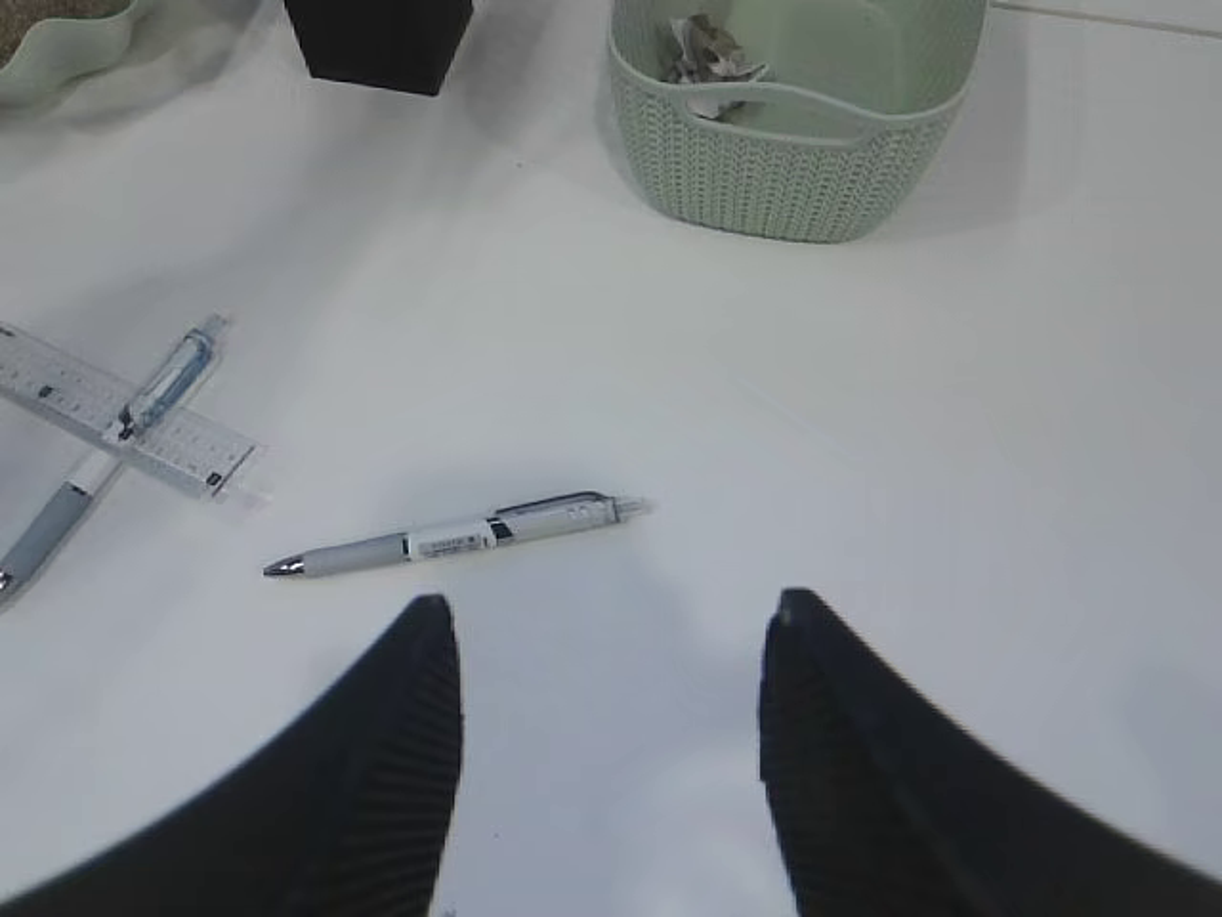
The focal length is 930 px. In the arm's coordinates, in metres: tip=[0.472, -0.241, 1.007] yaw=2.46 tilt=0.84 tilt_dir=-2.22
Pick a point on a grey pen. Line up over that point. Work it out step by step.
Grey pen: pixel (583, 511)
Spot straight below the gripper: (615, 754)
Offset right in the image: about -0.012 m
Offset up in the image: about 0.091 m
Image right, in the arm's axes = (cos(yaw), sin(yaw)) = (cos(2.46), sin(2.46)) = (-0.777, 0.630)
Image up, in the arm's axes = (-sin(yaw), cos(yaw)) = (-0.630, -0.777)
Move = offset right * image right + offset up * image up = -0.012 * (-0.777, 0.630) + 0.091 * (-0.630, -0.777) = (-0.048, -0.078) m
Target = tip + move = (0.472, -0.241) + (-0.048, -0.078) = (0.424, -0.319) m
Distance to move = sqrt((-0.048)^2 + (-0.078)^2) = 0.092 m
Lined up to begin with (within 0.02 m)? 0.092 >= 0.02, so no
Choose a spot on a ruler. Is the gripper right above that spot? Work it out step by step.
Ruler: pixel (188, 449)
Spot straight below the gripper: (615, 754)
Offset right in the image: about -0.177 m
Offset up in the image: about 0.124 m
Image right, in the arm's axes = (cos(yaw), sin(yaw)) = (cos(2.46), sin(2.46)) = (-0.777, 0.630)
Image up, in the arm's axes = (-sin(yaw), cos(yaw)) = (-0.630, -0.777)
Move = offset right * image right + offset up * image up = -0.177 * (-0.777, 0.630) + 0.124 * (-0.630, -0.777) = (0.059, -0.208) m
Target = tip + move = (0.472, -0.241) + (0.059, -0.208) = (0.531, -0.449) m
Distance to move = sqrt(0.059^2 + (-0.208)^2) = 0.216 m
Lined up (within 0.02 m)? 0.216 >= 0.02, so no
